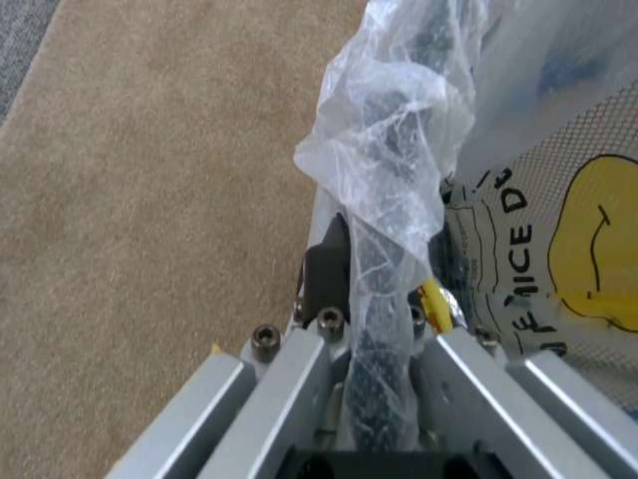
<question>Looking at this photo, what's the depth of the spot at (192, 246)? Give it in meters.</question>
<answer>0.394 meters</answer>
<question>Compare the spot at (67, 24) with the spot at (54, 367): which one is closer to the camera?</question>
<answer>the spot at (54, 367)</answer>
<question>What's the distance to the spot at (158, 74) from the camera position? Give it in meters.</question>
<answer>0.475 meters</answer>
